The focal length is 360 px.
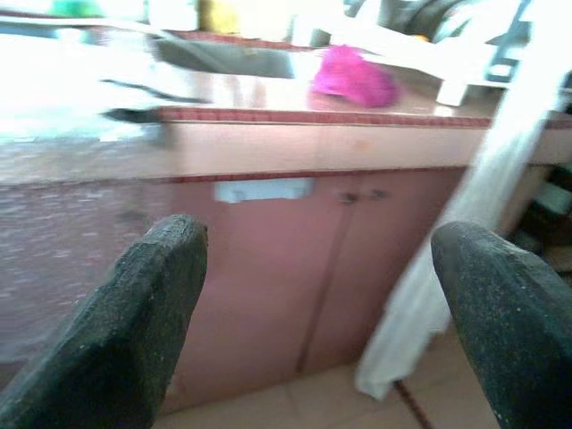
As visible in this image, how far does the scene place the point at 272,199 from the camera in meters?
0.57

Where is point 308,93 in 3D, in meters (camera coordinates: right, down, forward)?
(0.035, -0.167, 0.523)

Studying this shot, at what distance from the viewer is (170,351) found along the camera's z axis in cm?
7.5

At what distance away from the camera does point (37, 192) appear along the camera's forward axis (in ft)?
1.14

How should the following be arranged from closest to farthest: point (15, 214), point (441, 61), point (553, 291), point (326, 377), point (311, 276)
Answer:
point (553, 291)
point (15, 214)
point (441, 61)
point (311, 276)
point (326, 377)

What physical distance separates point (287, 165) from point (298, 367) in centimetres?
67.4

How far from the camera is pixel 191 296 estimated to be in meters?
0.09

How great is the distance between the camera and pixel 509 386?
69mm

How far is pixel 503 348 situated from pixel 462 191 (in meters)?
0.61

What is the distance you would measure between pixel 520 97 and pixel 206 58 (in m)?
0.67

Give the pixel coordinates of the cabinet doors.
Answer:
(304,259)

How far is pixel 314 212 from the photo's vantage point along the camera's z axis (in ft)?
2.07

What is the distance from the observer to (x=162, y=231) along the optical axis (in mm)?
82

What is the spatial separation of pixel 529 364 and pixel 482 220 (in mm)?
632

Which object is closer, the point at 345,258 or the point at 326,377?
the point at 345,258

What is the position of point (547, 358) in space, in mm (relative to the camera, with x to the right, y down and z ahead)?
(44, 26, 60)

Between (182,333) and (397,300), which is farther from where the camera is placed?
(397,300)

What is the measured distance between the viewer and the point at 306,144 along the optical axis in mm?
477
